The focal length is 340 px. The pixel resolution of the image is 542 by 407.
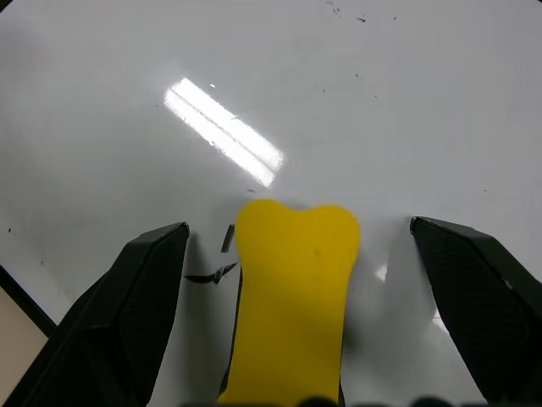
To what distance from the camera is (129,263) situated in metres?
0.072

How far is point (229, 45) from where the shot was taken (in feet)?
0.407

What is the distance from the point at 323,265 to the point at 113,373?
5.1cm

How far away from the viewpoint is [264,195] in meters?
0.114

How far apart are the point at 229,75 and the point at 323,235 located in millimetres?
73

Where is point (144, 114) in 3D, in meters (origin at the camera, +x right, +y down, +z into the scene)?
(-0.045, -0.033, 0.121)

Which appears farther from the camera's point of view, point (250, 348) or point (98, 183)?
point (98, 183)

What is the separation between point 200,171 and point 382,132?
65mm

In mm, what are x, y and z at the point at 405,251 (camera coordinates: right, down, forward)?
(45, 15, 108)

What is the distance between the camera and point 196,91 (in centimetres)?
12.2

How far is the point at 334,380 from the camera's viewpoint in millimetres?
78

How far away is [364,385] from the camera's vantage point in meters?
0.101

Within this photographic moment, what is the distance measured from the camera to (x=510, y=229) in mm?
108

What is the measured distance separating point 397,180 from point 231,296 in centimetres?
6.8

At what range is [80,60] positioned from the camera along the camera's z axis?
12.6cm

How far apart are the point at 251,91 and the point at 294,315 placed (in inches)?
3.14

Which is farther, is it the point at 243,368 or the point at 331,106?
the point at 331,106

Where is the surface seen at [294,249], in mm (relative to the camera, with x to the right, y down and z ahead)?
(7, 12, 85)

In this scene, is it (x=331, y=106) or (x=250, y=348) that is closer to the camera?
(x=250, y=348)

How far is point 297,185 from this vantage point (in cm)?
11.4
